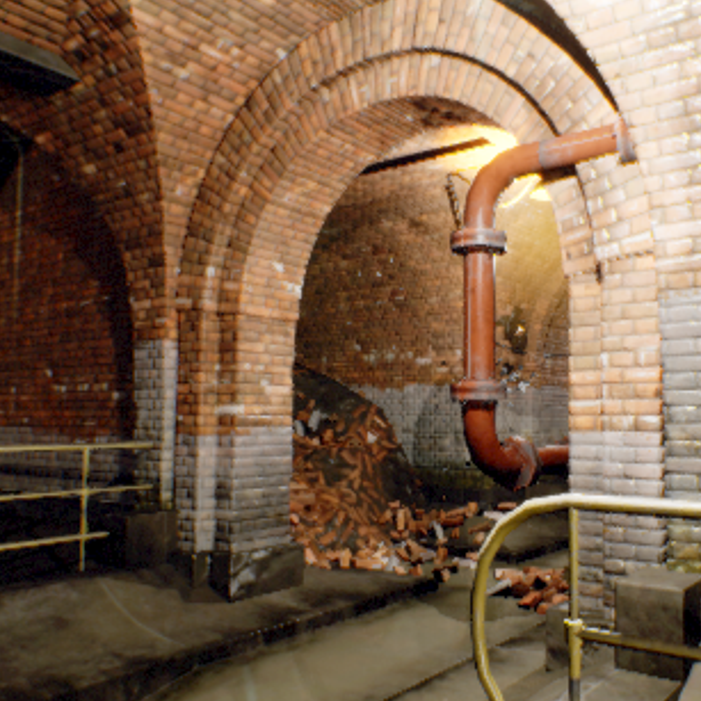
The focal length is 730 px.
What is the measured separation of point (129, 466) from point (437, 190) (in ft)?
16.8

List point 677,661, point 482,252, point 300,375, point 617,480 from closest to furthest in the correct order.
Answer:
point 677,661, point 617,480, point 482,252, point 300,375

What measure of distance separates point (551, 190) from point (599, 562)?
2401 mm

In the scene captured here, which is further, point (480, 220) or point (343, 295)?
point (343, 295)

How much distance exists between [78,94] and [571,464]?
5.10m

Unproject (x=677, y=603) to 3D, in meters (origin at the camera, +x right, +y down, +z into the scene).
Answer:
(1.60, 1.24, 3.33)

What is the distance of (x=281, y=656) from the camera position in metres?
5.44

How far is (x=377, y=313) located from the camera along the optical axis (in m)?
12.1

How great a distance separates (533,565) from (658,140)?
5.99 m

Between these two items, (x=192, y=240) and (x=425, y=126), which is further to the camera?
(x=192, y=240)

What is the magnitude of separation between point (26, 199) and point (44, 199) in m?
0.42

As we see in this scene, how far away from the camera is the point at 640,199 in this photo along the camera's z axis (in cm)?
410

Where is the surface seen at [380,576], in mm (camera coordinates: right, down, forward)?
(344, 2316, 7399)

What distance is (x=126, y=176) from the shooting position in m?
6.95

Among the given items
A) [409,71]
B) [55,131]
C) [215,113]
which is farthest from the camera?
[55,131]

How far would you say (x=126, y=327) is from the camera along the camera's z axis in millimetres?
7774

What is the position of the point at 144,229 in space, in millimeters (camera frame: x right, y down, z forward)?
(-1796, -1080, 7045)

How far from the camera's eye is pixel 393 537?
32.9ft

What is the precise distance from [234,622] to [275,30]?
186 inches

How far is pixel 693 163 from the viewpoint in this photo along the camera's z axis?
378 cm

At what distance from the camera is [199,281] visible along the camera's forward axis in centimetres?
684

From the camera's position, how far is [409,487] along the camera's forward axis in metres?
11.3

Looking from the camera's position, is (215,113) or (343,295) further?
(343,295)
